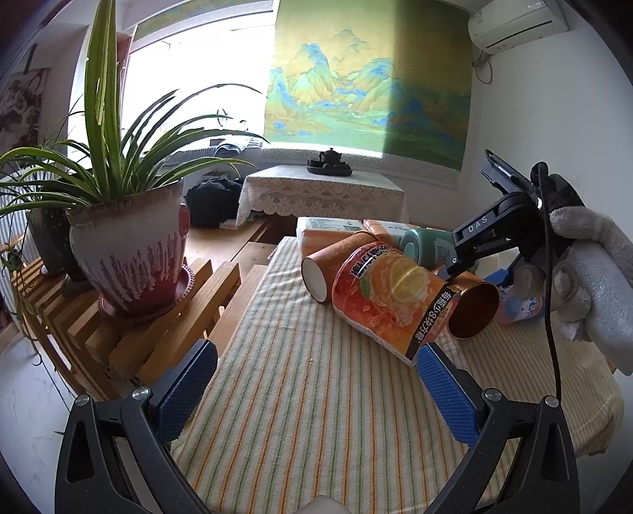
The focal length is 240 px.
[request] Give the 3D distance separating the potted plant at (126, 249) and pixel (438, 198). [cm]
[reply] 187.6
[request] distance pixel (447, 211) and pixel (257, 425)
[cm]
[reply] 191.9
[request] please estimate depth for pixel (447, 211)
[cm]
[reply] 165.4
[request] Find the depth of pixel (285, 146). [cm]
[reply] 154.3
[request] How far away does the potted plant at (126, 249) sit from the point where this was shot? [cm]
[reply] 17.4
[request] How much distance separates the camera from pixel (257, 425)? [cm]
[reply] 14.1
[request] Please give distance of pixel (380, 353) from pixel (285, 146). [cm]
[reply] 165.1
[request] Depth of pixel (167, 303) from the viewer? [cm]
[reply] 25.5
